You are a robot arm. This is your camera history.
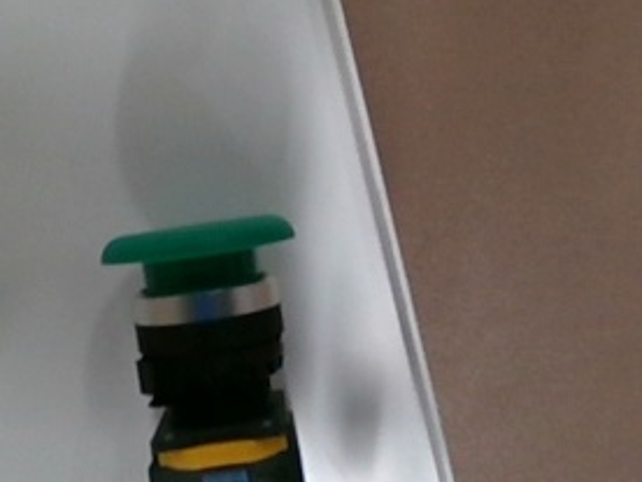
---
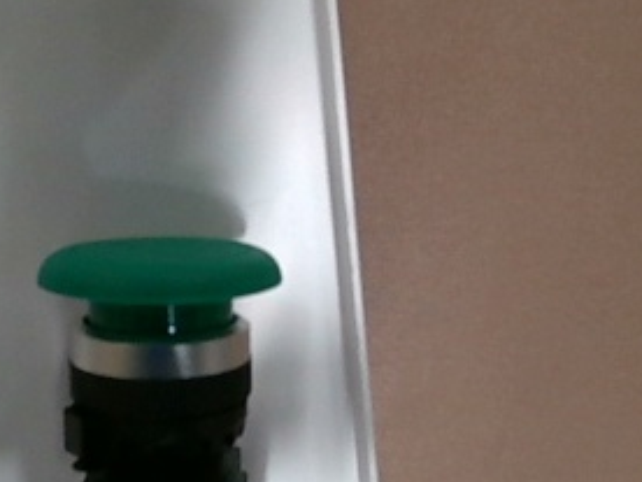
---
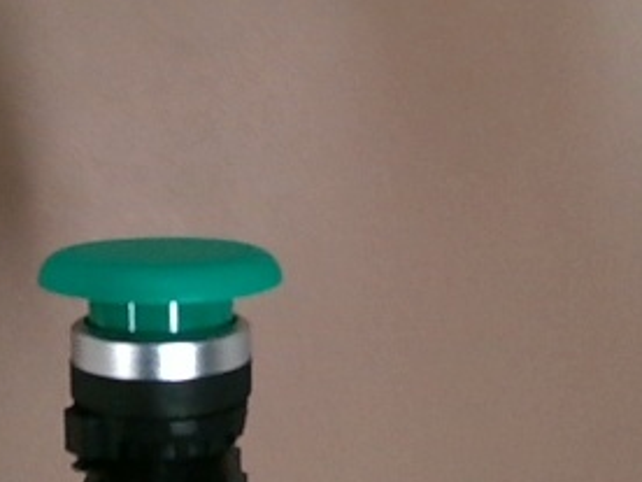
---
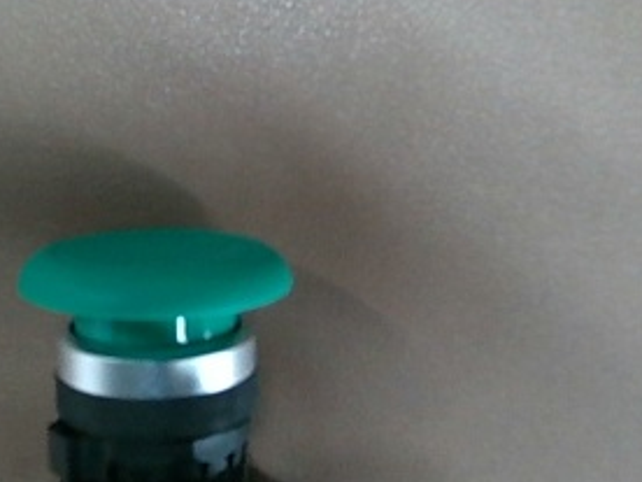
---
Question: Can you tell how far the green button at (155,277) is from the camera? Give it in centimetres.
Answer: 12.1

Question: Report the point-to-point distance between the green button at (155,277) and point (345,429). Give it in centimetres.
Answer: 5.0

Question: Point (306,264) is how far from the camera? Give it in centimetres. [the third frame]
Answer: 37.3

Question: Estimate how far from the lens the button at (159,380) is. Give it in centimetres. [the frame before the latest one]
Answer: 12.9

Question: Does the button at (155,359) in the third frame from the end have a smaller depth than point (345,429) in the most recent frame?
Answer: yes

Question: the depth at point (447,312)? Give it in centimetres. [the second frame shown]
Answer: 25.5

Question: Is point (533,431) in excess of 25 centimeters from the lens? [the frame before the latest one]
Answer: yes

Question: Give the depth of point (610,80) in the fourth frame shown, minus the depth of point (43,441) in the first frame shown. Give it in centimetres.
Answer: -5.5

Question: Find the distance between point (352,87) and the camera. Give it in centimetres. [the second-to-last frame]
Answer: 36.5

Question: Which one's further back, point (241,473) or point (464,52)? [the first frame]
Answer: point (464,52)

